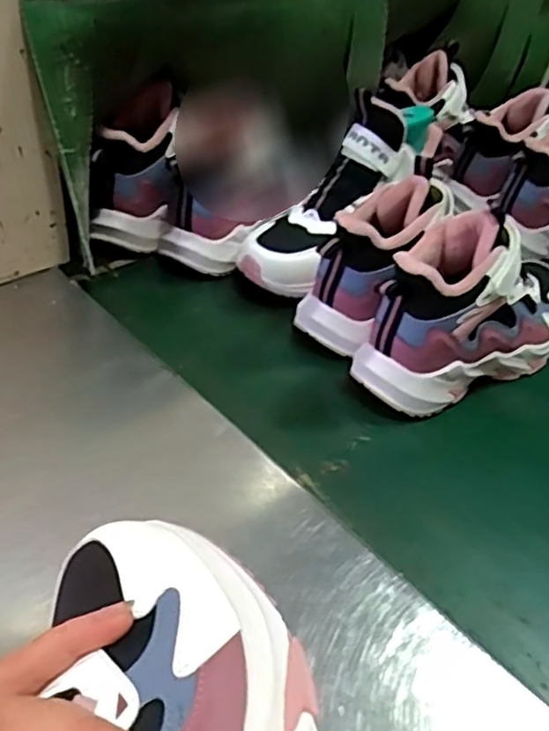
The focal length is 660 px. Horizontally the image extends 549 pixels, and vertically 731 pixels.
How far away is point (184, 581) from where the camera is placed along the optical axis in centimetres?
24.9

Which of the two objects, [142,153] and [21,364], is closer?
[21,364]

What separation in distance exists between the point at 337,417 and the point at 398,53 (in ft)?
1.837

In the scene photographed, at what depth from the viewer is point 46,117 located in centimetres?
50.2

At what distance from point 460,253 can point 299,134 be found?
315 mm

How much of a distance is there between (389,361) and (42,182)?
0.311m

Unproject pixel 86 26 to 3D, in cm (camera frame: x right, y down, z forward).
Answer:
(-13.8, -25.0, 48.6)

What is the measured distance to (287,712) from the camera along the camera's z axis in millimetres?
220

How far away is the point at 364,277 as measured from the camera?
52.5 centimetres

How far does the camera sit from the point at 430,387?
1.656 ft

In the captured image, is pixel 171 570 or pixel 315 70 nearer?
pixel 171 570

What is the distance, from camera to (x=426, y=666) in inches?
12.89

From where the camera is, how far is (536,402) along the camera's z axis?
0.550 metres

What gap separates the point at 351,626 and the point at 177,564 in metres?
0.129

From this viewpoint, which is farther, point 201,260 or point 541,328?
point 201,260

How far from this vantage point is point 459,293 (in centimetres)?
47.7

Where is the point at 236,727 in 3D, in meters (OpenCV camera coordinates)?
(-0.012, 0.115, 0.209)

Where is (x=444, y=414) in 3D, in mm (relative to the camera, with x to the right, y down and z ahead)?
(136, 39, 525)

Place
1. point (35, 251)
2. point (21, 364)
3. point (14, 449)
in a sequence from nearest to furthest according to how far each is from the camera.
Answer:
point (14, 449) → point (21, 364) → point (35, 251)

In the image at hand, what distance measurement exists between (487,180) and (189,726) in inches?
27.36

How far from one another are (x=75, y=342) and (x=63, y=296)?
2.50 inches

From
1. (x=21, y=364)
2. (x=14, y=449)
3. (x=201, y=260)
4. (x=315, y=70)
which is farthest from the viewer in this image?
(x=315, y=70)

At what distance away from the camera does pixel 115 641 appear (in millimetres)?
232
